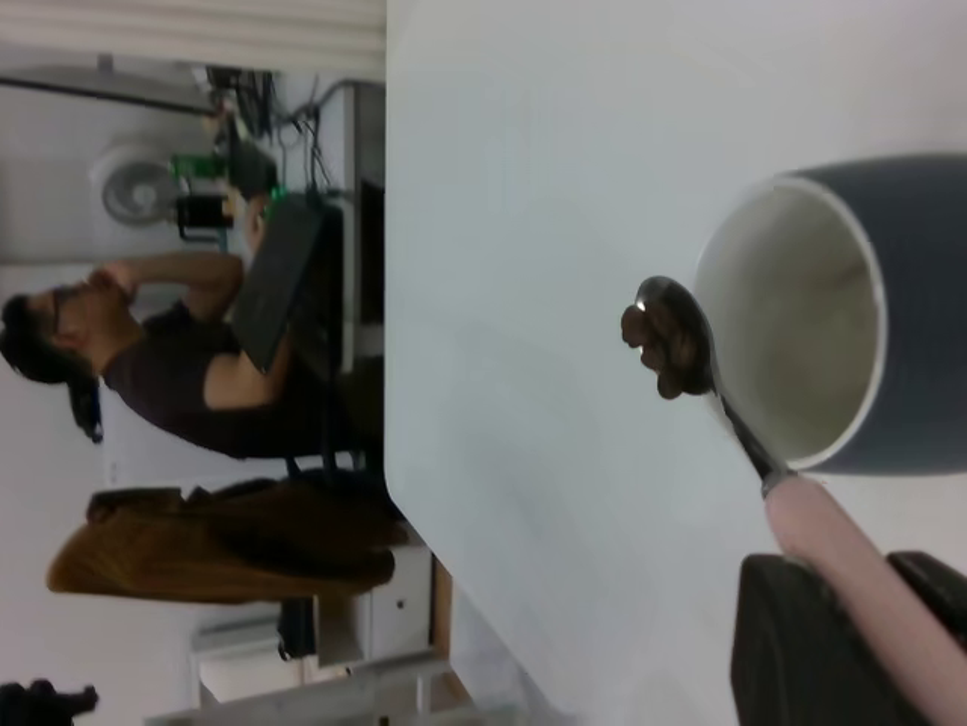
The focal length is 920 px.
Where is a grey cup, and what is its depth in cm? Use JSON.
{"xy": [845, 309], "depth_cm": 26.6}
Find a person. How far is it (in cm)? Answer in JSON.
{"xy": [168, 365], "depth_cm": 185.0}
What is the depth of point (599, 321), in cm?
50.4
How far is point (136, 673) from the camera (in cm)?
263.4
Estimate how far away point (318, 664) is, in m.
2.471
